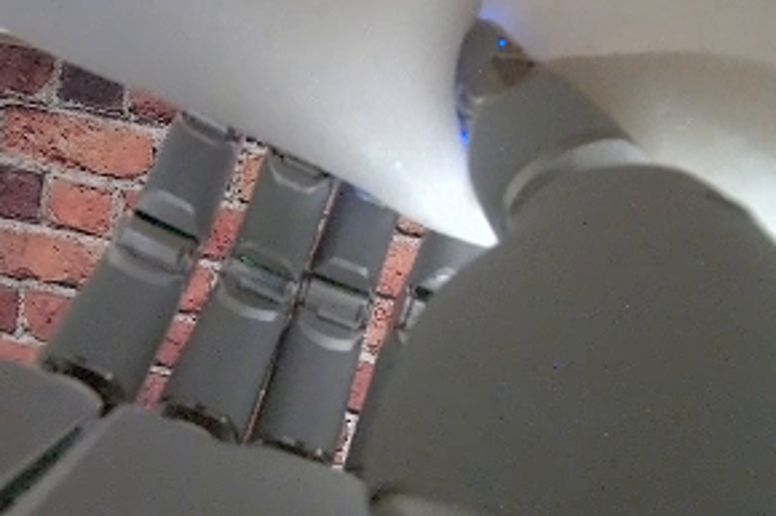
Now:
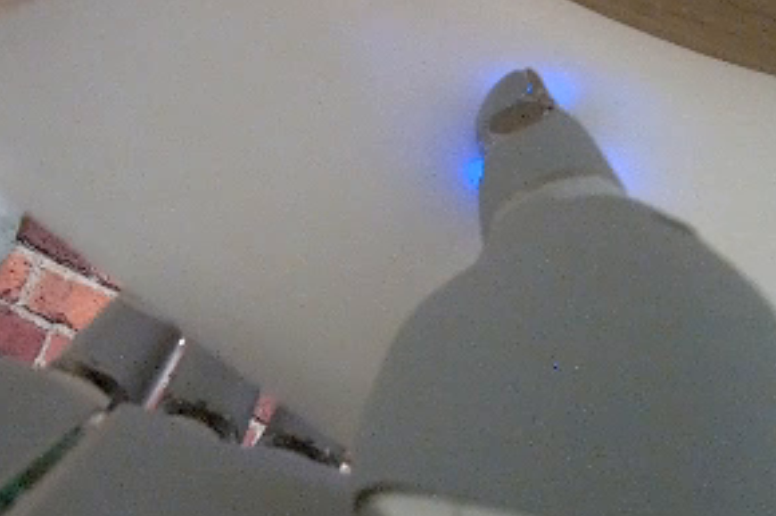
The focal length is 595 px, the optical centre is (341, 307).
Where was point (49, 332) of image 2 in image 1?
[21, 290]
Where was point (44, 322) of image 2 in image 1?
[12, 281]
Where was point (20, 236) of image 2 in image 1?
out of view
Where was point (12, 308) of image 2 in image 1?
out of view
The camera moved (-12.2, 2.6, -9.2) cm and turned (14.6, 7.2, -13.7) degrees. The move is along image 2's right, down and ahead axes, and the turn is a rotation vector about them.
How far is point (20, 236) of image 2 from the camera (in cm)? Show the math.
In image 1: out of view, so can't triangulate
Depth ≈ 79.2 cm
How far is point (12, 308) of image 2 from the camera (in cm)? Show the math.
In image 1: out of view, so can't triangulate
Depth ≈ 78.3 cm
